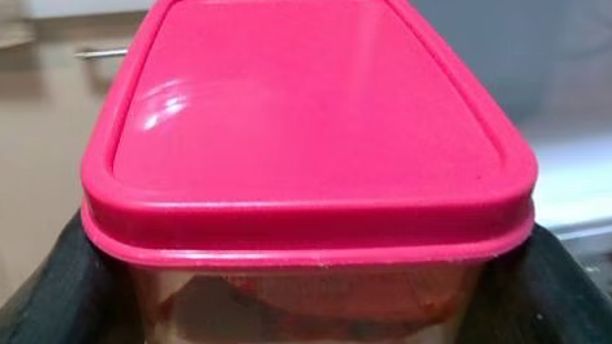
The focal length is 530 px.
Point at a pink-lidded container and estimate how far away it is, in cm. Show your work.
Pixel: (307, 181)
Endpoints: (83, 221), (533, 221)
Size in the image = 533 − 83 = 450 px
True size ≈ 6.0 cm
Depth = focal length × true size / size in the image = 530 × 6.0 / 450 = 7.1 cm
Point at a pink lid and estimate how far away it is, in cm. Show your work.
Pixel: (284, 127)
Endpoints: (94, 130), (510, 123)
Size in the image = √((510 − 94)² + (130 − 123)²) = 416 px
True size ≈ 6.2 cm
Depth = focal length × true size / size in the image = 530 × 6.2 / 416 = 7.9 cm
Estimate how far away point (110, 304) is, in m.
0.067
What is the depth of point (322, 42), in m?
0.107
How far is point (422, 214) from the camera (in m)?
0.064
